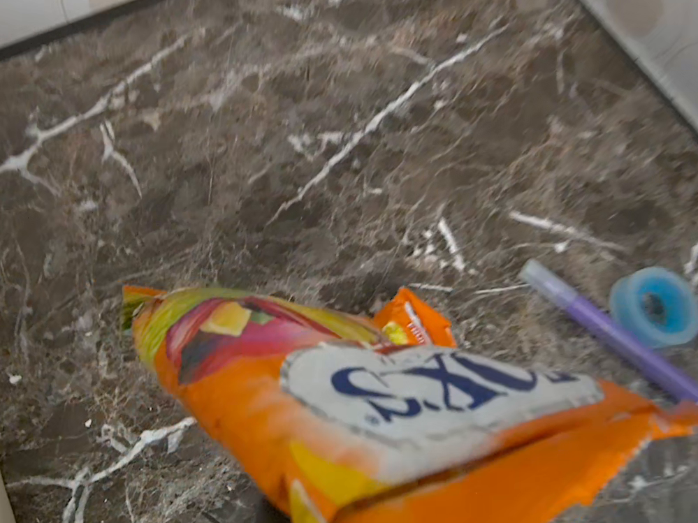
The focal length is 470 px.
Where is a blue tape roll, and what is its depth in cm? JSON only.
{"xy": [655, 304], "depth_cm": 31.9}
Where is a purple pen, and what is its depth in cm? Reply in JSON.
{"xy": [659, 371], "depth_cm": 30.6}
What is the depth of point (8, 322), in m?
0.316
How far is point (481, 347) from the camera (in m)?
0.320
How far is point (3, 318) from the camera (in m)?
0.317
